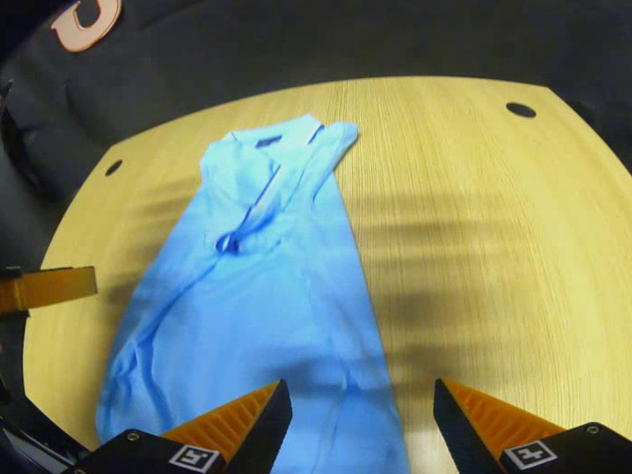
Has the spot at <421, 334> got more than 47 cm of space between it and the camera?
no
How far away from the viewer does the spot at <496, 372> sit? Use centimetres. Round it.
17 cm
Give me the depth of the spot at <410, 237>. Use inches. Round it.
10 in
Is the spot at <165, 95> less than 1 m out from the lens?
yes
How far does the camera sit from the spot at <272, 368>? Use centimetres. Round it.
21 cm
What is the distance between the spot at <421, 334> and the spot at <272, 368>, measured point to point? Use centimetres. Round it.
12 cm
